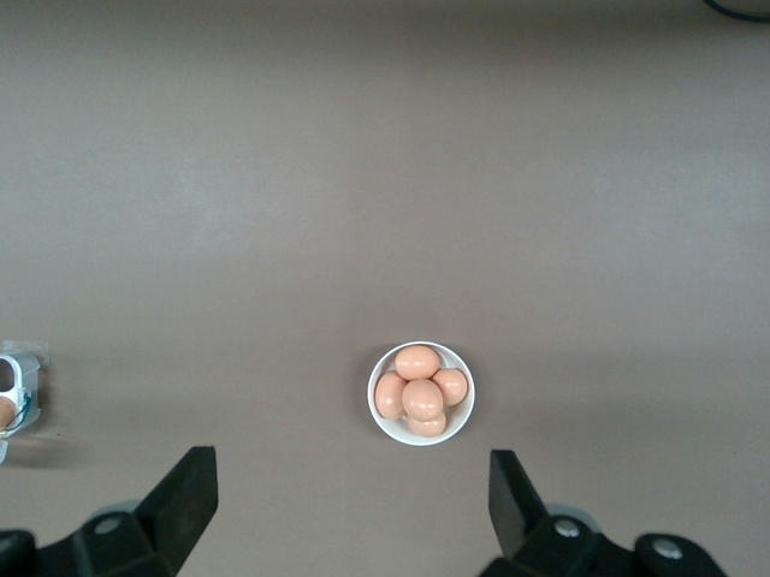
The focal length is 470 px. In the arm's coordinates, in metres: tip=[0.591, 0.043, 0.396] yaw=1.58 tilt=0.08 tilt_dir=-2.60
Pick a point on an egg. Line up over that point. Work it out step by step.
Egg: at (418, 360)
Going straight down, the gripper lands at: (389, 324)
Gap right in the picture ~ 0.033 m
Gap up in the picture ~ -0.034 m
Picture right, in the arm's axes = (cos(yaw), sin(yaw)) = (cos(1.58), sin(1.58)) = (-0.009, 1.000)
Picture up, in the arm's axes = (-sin(yaw), cos(yaw)) = (-1.000, -0.009)
Move = gap right * picture right + gap up * picture up = 0.033 * (-0.009, 1.000) + (-0.034) * (-1.000, -0.009) = (0.034, 0.033) m
Target = tip + move = (0.591, 0.043) + (0.034, 0.033) = (0.625, 0.076) m
Distance to move = sqrt(0.034**2 + 0.033**2) = 0.047 m
Lined up already (within 0.02 m)? 0.047 >= 0.02, so no
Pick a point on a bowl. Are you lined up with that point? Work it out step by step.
Bowl: at (397, 429)
Going straight down, the gripper lands at: (389, 324)
Gap right in the picture ~ 0.009 m
Gap up in the picture ~ -0.116 m
Picture right, in the arm's axes = (cos(yaw), sin(yaw)) = (cos(1.58), sin(1.58)) = (-0.009, 1.000)
Picture up, in the arm's axes = (-sin(yaw), cos(yaw)) = (-1.000, -0.009)
Move = gap right * picture right + gap up * picture up = 0.009 * (-0.009, 1.000) + (-0.116) * (-1.000, -0.009) = (0.116, 0.010) m
Target = tip + move = (0.591, 0.043) + (0.116, 0.010) = (0.707, 0.053) m
Distance to move = sqrt(0.116**2 + 0.010**2) = 0.116 m
Lined up (within 0.02 m)? 0.116 >= 0.02, so no
